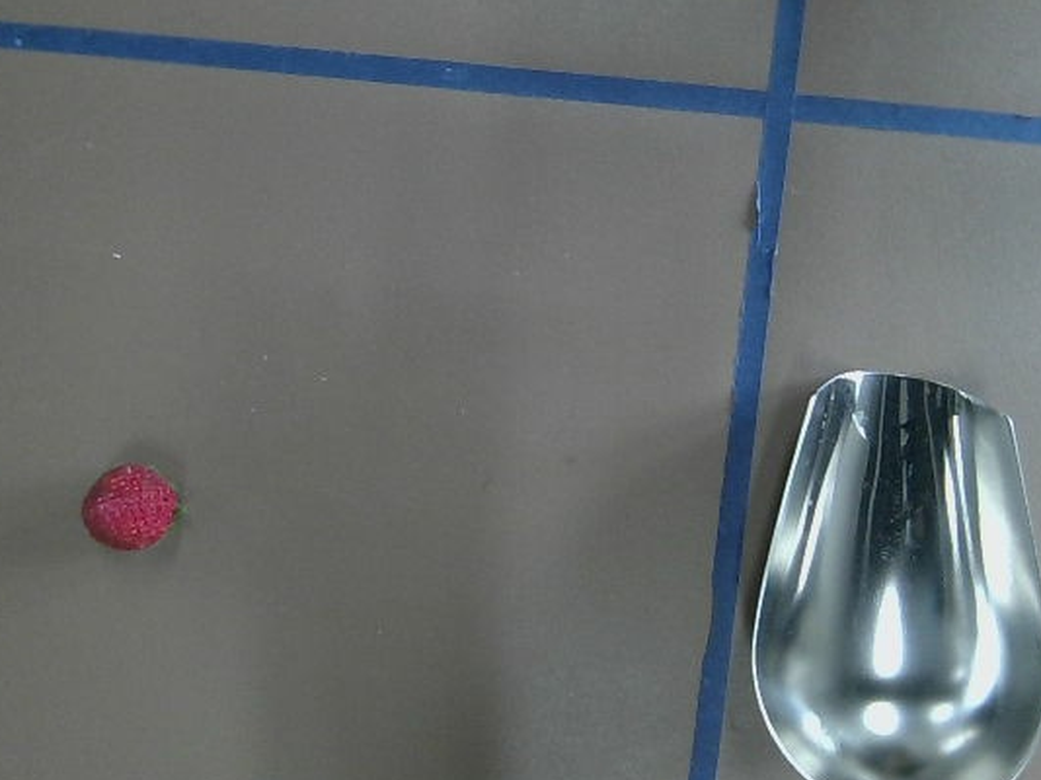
how wide would u say the strawberry is
Round it. Tell me briefly.
Answer:
0.03 meters
please estimate depth for the strawberry
Round it. Tell me briefly.
Answer:
Roughly 0.32 meters from the viewpoint.
